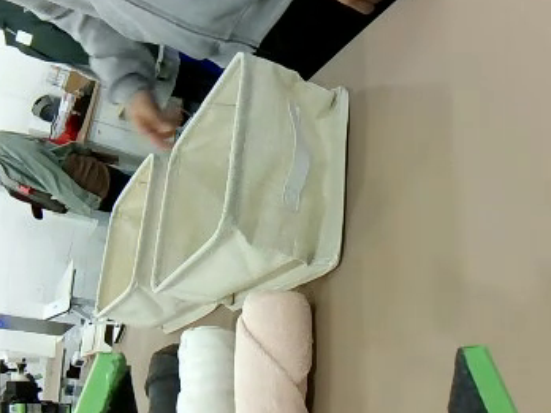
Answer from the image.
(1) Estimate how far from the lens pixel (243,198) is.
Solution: Its depth is about 0.532 m.
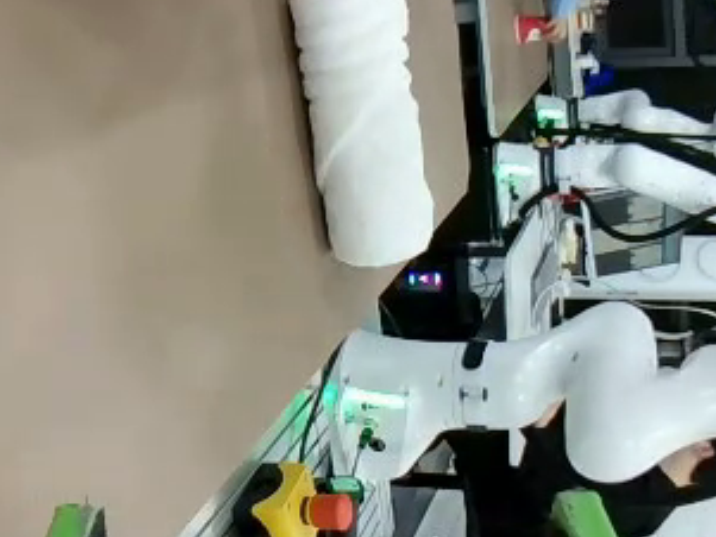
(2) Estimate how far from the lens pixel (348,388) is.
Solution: Its depth is about 1.054 m.
